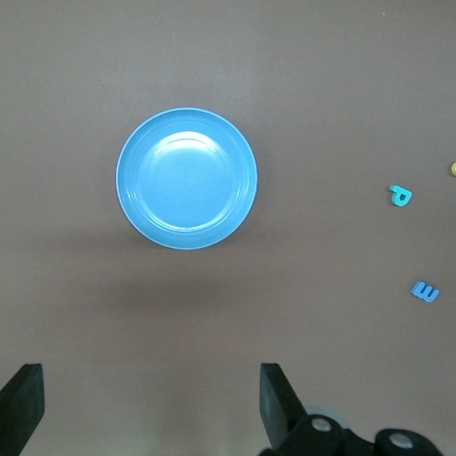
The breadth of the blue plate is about 7.9 inches.
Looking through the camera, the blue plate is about 20.9 inches away.
